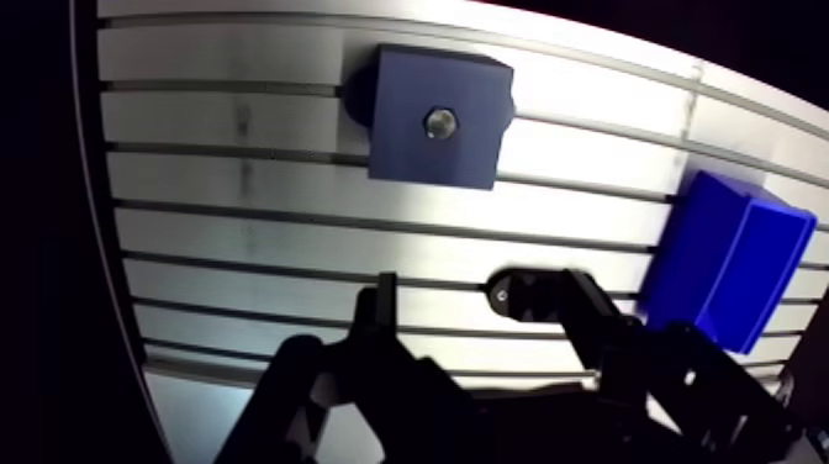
The dark blue block at (429, 79) — how wide is it in reality?
3.0 inches
From where this photo was taken, how far away is the dark blue block at (429, 79)?
9.7 inches
